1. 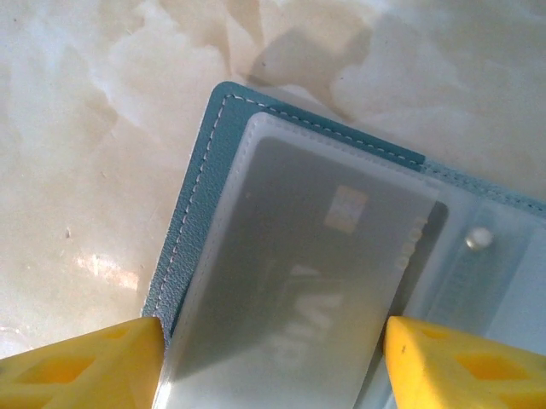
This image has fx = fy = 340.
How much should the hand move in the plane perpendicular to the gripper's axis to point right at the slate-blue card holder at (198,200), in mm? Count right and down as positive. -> -21, -34
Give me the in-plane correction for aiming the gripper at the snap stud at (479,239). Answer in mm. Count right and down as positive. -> 57, -24
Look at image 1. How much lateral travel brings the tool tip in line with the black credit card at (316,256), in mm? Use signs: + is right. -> 11
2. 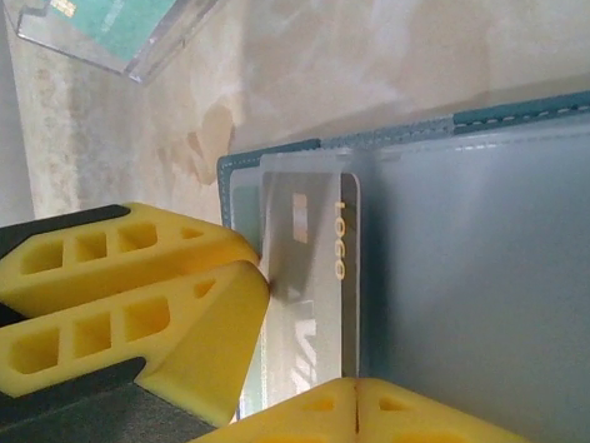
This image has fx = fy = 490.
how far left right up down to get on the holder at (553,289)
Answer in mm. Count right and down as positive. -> 30, -31
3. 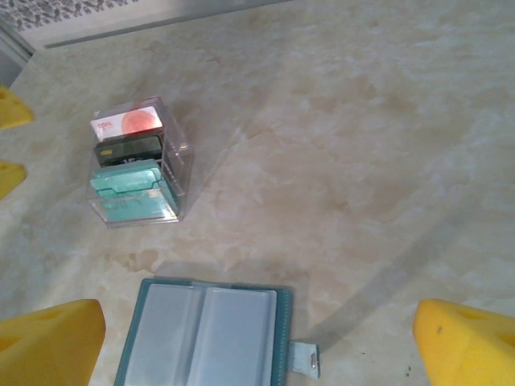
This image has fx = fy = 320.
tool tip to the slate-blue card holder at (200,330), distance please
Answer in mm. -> 213
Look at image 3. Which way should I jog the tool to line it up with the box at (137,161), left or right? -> left
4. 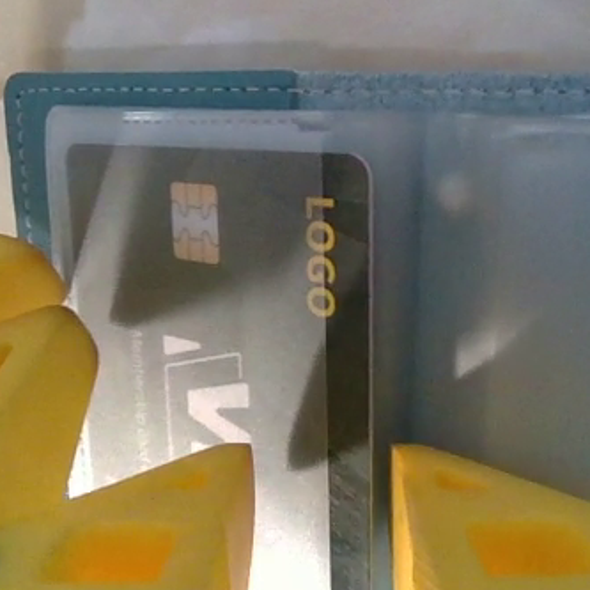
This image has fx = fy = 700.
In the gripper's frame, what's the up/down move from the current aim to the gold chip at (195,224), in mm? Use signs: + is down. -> -29
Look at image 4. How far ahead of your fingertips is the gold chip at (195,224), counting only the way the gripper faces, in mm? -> 19
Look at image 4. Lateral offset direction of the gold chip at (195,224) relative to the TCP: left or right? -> left
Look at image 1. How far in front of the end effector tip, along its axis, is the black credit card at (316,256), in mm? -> 7
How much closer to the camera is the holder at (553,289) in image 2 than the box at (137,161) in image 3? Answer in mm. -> 268
